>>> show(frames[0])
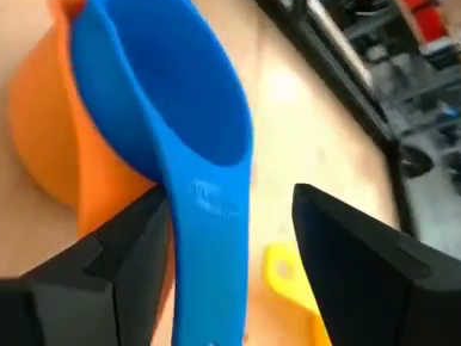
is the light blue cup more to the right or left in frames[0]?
left
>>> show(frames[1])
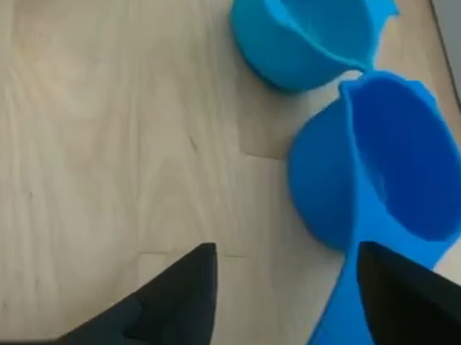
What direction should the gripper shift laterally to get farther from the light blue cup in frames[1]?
left
